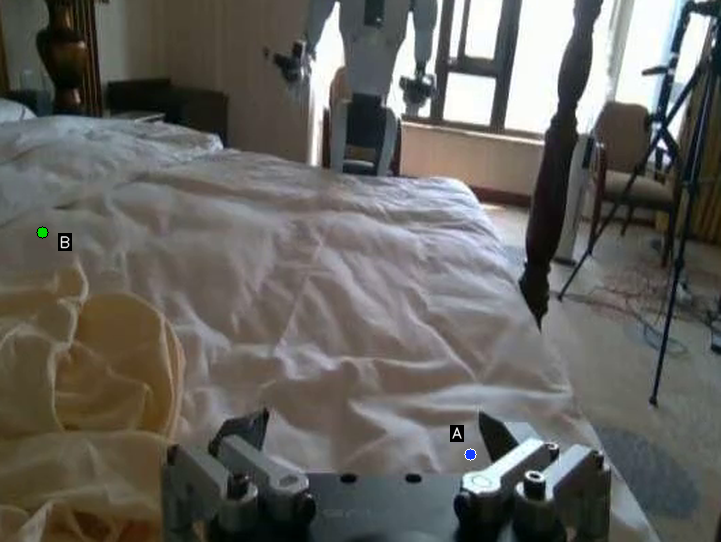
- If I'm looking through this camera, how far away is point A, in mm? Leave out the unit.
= 476
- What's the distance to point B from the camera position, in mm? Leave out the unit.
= 839
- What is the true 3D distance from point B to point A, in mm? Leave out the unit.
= 848
